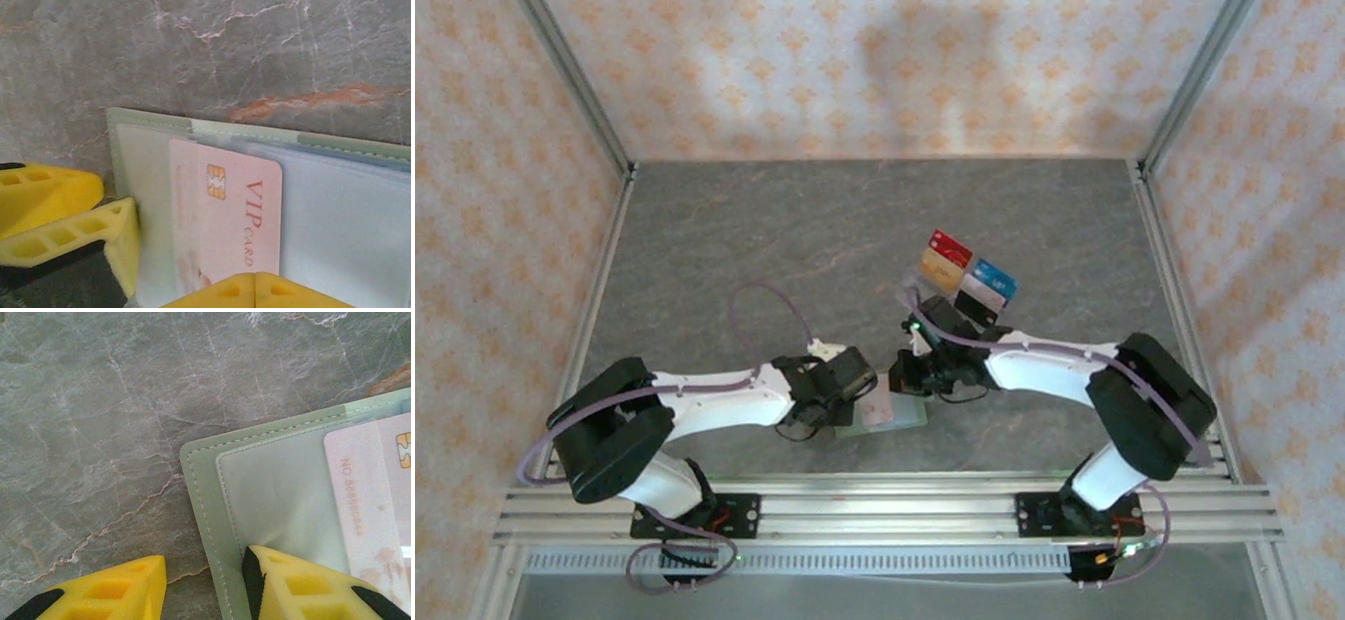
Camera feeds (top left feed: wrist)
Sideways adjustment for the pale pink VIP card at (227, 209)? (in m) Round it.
Centering the tool tip on the pale pink VIP card at (227, 209) calls for a sideways translation of 0.01 metres left.
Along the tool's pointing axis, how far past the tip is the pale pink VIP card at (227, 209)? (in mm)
The remaining forward travel before the fingers are even with the pale pink VIP card at (227, 209) is 38 millimetres.
